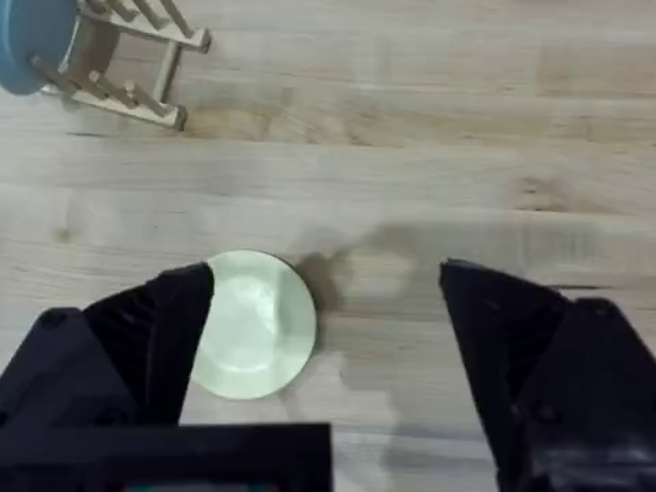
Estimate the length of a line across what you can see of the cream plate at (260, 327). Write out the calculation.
Actual size ≈ 11.1 cm
Edge pixels: (247, 397), (268, 255)
Apparent size = √((268 - 247)² + (397 - 255)²) = 144 px
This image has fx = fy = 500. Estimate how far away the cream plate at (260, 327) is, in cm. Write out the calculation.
Distance from the camera = focal length · actual size / apparent size = 500 · 11.1 / 144 = 38.5 cm
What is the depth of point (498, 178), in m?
0.393
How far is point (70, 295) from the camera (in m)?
0.405
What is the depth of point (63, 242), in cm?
40.8
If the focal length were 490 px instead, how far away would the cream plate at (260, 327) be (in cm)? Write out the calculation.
Distance from the camera = focal length · actual size / apparent size = 490 · 11.1 / 144 = 37.8 cm
